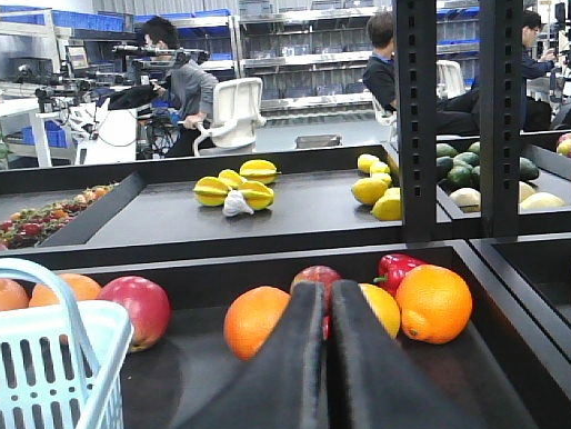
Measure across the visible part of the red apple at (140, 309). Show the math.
Actual span ≈ 9.5 cm
Edges: (121, 277), (158, 339)
Span in pixels = sqrt((158 - 121)^2 + (339 - 277)^2) = 72 px
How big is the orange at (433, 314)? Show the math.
Actual span ≈ 9.4 cm
Edges: (433, 266), (433, 342)
Span in pixels = 342 - 266 = 76 px
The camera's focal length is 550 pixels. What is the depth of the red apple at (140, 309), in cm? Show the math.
Distance = focal length * actual span / span in pixels = 550 * 9.5 / 72 = 72.6 cm
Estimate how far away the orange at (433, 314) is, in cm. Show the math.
Distance = focal length * actual span / span in pixels = 550 * 9.4 / 76 = 68.0 cm
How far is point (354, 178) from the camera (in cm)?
153.1
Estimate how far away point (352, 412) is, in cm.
7.2
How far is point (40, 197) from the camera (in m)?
1.581
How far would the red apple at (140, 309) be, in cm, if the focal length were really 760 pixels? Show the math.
Distance = focal length * actual span / span in pixels = 760 * 9.5 / 72 = 100.3 cm
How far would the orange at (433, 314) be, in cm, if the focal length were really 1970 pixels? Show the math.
Distance = focal length * actual span / span in pixels = 1970 * 9.4 / 76 = 243.7 cm
